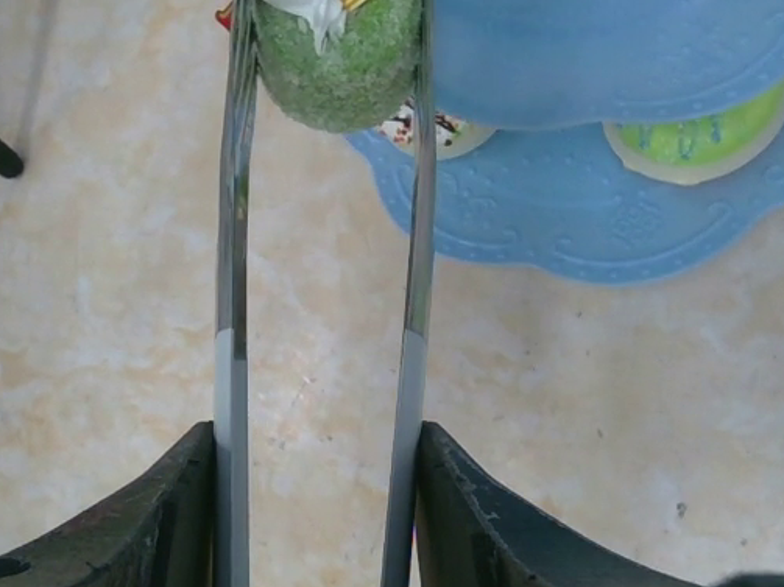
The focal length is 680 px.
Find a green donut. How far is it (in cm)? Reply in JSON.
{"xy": [337, 91], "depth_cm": 16.1}
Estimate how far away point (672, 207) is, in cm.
28.5
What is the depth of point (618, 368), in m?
0.30
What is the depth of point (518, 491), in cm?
31.1
